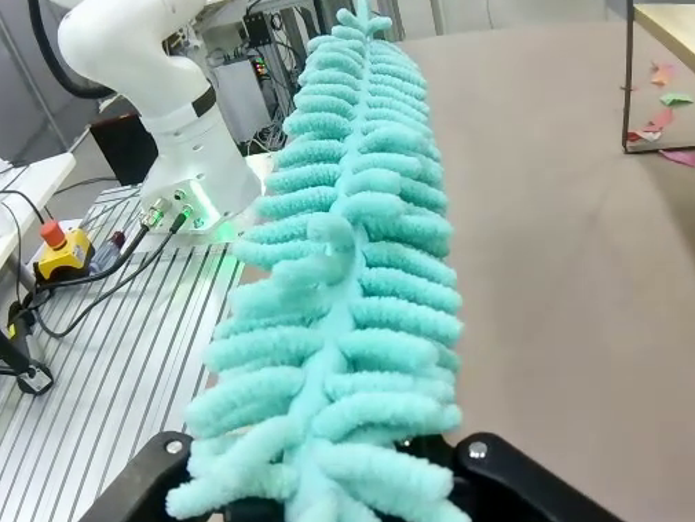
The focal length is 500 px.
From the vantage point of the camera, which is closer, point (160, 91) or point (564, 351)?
point (564, 351)

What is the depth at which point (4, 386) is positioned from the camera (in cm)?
62.1

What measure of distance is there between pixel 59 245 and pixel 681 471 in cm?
86.6

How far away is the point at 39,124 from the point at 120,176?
227.9 cm

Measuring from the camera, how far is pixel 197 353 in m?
0.596

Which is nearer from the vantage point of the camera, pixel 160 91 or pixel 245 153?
pixel 160 91

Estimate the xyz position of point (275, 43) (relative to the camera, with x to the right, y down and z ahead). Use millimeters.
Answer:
(-329, -1018, 2154)

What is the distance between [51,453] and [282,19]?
2239 millimetres

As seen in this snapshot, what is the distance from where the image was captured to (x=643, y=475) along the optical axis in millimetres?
249

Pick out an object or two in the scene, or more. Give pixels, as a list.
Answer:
- duster (347, 305)

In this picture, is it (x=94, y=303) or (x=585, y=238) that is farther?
(x=94, y=303)

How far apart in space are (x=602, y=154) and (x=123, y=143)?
197.2 cm

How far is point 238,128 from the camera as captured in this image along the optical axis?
236.4 cm

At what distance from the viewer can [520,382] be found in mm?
321

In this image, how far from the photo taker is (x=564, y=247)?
1.293 feet

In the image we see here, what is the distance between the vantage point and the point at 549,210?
0.429 meters

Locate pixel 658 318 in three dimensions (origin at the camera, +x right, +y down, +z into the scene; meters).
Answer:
(0.235, 0.045, 0.322)

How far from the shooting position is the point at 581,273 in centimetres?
37.2
